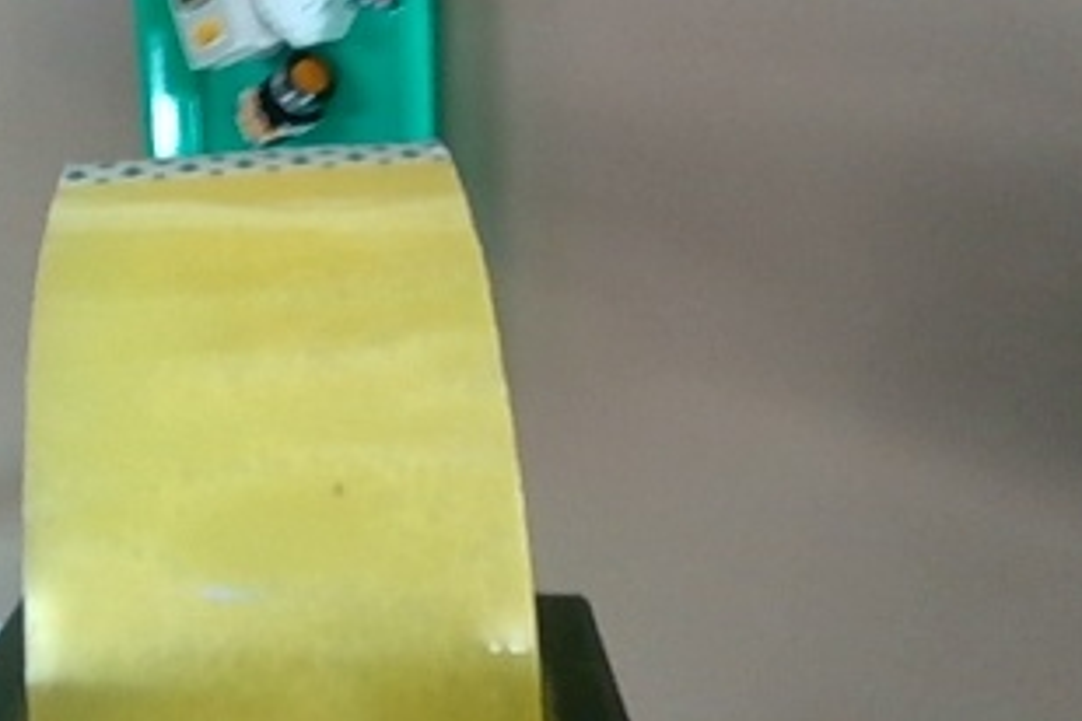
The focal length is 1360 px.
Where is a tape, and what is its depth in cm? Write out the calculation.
Pixel: (278, 565)
Edges: (25, 588), (525, 572)
Size in the image = √((525 - 25)² + (588 - 572)²) = 500 px
Physical size ≈ 4.8 cm
Distance = focal length · physical size / size in the image = 1360 · 4.8 / 500 = 13.1 cm
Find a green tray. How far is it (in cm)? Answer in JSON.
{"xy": [386, 57], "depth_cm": 74.7}
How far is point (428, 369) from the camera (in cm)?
13.8
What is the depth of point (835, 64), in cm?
56.5
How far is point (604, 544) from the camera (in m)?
0.71
